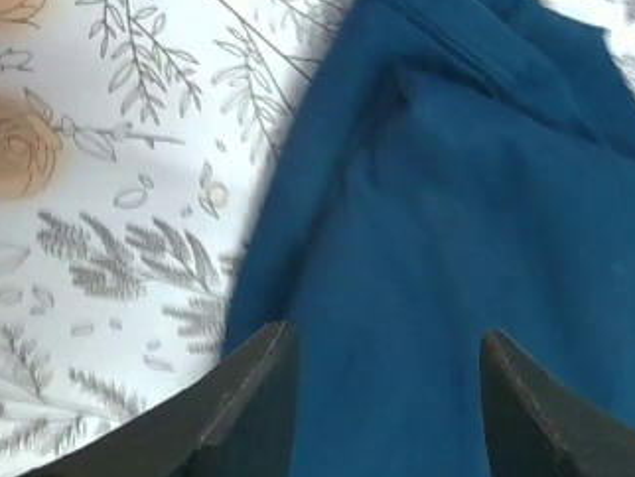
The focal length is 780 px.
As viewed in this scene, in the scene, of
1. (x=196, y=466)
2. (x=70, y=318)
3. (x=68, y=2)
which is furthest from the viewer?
(x=70, y=318)

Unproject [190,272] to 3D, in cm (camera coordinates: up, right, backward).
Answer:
(-1.0, -3.6, -22.9)

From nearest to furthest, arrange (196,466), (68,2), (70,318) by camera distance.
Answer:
(196,466)
(68,2)
(70,318)

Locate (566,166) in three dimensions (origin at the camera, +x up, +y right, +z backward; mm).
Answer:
(21, 73, -222)

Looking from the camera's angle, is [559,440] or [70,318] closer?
[559,440]

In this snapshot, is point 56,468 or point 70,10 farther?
point 70,10

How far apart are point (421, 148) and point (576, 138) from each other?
0.051 metres

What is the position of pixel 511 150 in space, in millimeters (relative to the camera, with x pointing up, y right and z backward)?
(25, 55, -216)

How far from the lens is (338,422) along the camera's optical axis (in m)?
0.231

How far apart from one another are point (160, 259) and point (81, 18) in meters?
0.067

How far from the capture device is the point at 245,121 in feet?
0.725

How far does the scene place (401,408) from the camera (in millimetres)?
235

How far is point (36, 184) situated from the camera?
212 mm

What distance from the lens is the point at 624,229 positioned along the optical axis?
22.9 centimetres

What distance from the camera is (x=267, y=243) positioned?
228mm

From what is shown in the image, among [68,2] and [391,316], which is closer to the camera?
[68,2]

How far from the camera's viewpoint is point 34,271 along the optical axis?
0.714ft

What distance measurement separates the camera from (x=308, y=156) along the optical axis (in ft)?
0.729

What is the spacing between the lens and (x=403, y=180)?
21.9 cm

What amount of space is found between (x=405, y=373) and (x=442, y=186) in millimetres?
58

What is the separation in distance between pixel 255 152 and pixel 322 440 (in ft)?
0.285

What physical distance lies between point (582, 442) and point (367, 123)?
146mm

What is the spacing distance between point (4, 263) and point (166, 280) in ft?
0.140
